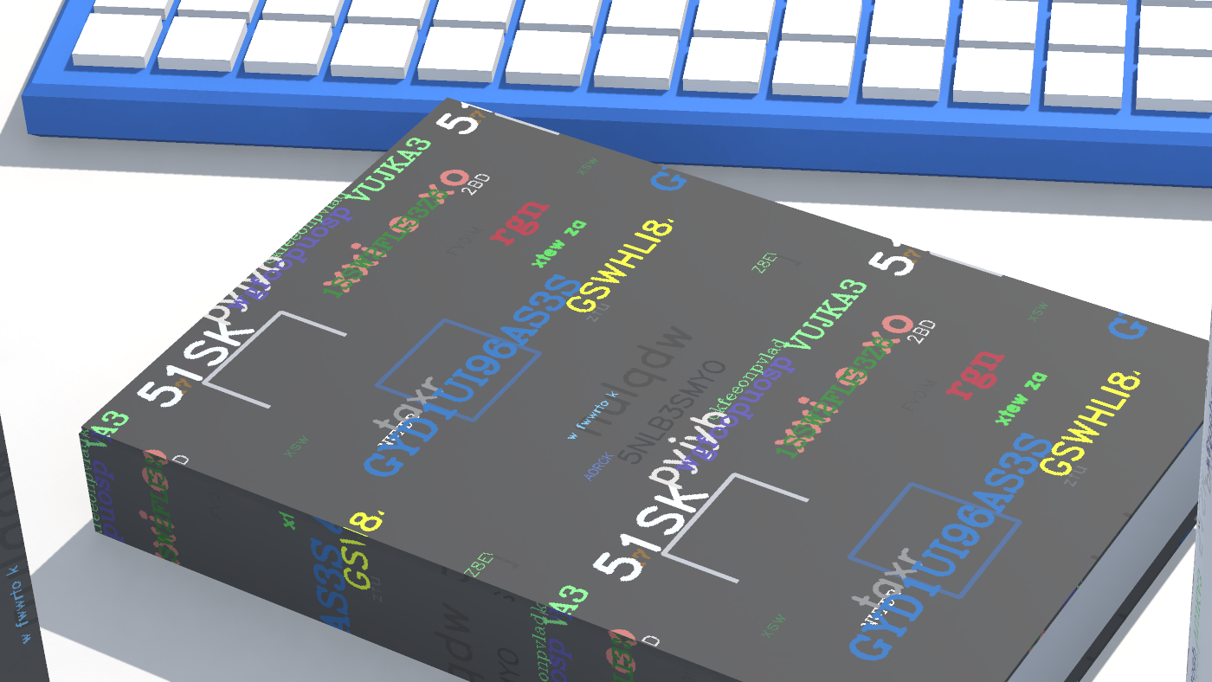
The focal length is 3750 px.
**Camera-to-point at (933, 499) range? Report lengths in m.**
approximately 0.667 m

**Estimate the distance from the camera to the point at (234, 476). Report lengths in m.**
approximately 0.681 m

**What's the depth to the point at (700, 231)? Report lengths in m.**
approximately 0.734 m

**Give the depth of the point at (317, 90) relative to the camera. Report lengths in m.**
approximately 0.799 m

**Less than 0.3 m from the camera: is that where the point at (371, 273) is?**
nope

**Give the depth of the point at (424, 266) relative to the camera. Report lengths in m.**
approximately 0.729 m

